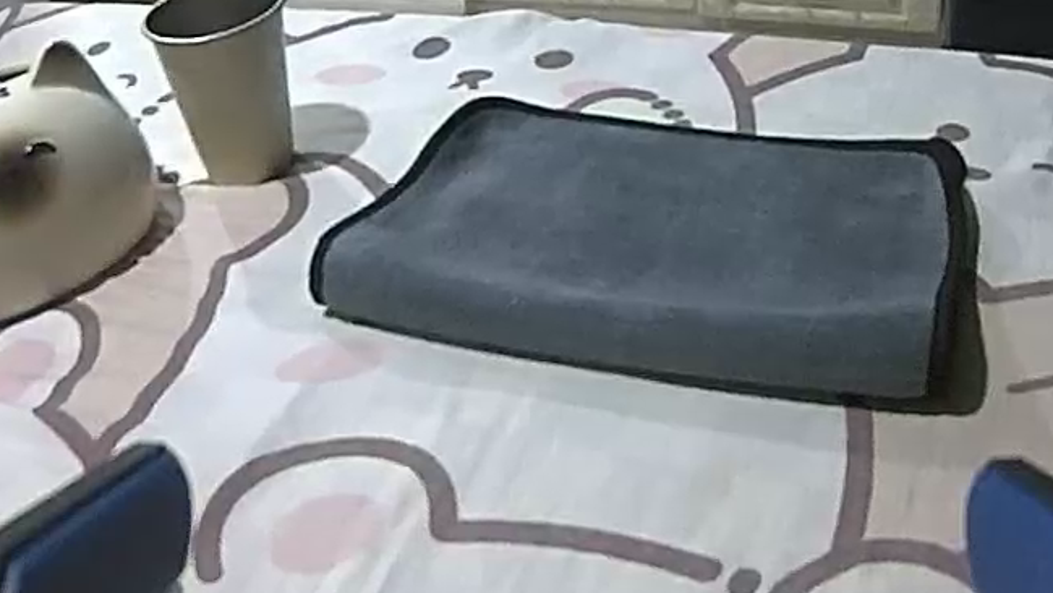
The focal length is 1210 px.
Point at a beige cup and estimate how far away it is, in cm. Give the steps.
Location: (243, 91)
Edge pixels: (171, 84), (288, 77)
Span in pixels = √((288 − 171)² + (84 − 77)²) = 117 px
Physical span ≈ 6.6 cm
Depth = focal length × physical span ÷ span in pixels = 1210 × 6.6 ÷ 117 = 68.3 cm
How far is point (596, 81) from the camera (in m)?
0.752
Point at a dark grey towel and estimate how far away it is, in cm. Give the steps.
Location: (711, 260)
Edge pixels: (348, 219), (972, 278)
Span in pixels = √((972 − 348)² + (278 − 219)²) = 627 px
Physical span ≈ 30.7 cm
Depth = focal length × physical span ÷ span in pixels = 1210 × 30.7 ÷ 627 = 59.2 cm
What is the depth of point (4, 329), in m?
0.585
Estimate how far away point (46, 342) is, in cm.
57.5
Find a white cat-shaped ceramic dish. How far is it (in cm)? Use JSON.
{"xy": [0, 208], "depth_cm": 56.9}
